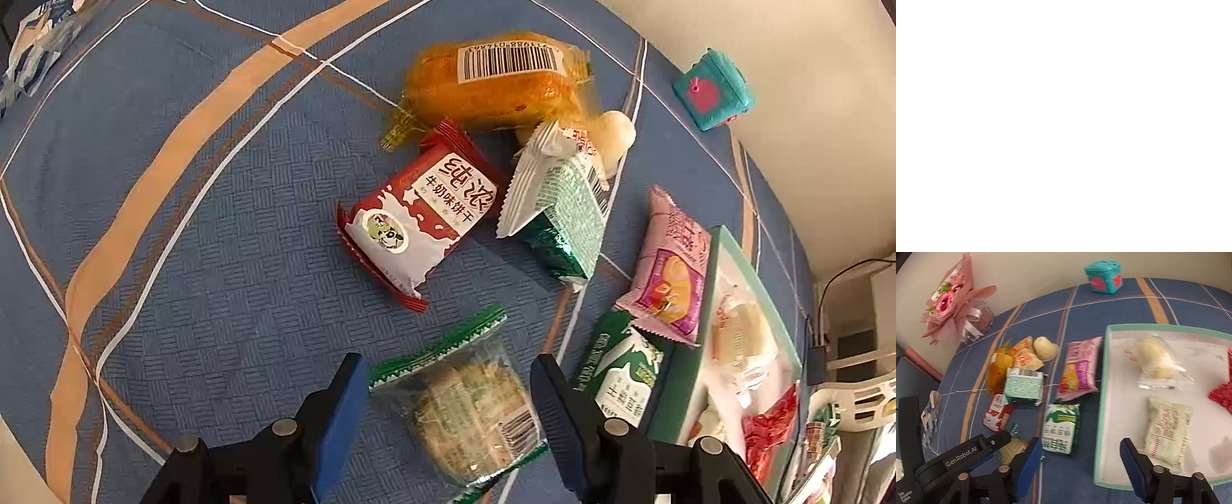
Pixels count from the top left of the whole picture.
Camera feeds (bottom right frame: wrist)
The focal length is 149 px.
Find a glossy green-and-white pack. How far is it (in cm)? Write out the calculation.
Location: (1061, 429)
Opposite edges: (1057, 453), (1064, 404)
Span in the image = √((1064 − 1057)² + (453 − 404)²) = 49 px
Actual span ≈ 6.2 cm
Depth = focal length × actual span / span in the image = 149 × 6.2 / 49 = 18.9 cm
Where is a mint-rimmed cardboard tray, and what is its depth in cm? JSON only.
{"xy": [1103, 399], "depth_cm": 17.6}
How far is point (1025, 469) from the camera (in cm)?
7.6
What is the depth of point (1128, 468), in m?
0.09
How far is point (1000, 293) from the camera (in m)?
0.42
